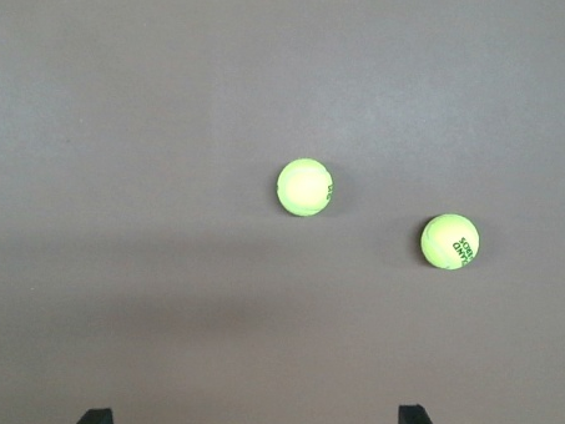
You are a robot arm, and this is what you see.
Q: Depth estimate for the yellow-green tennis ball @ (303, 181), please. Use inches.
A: The yellow-green tennis ball @ (303, 181) sits about 22.2 inches away.
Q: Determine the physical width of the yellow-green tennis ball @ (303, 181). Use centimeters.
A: Close to 6.5 centimeters.
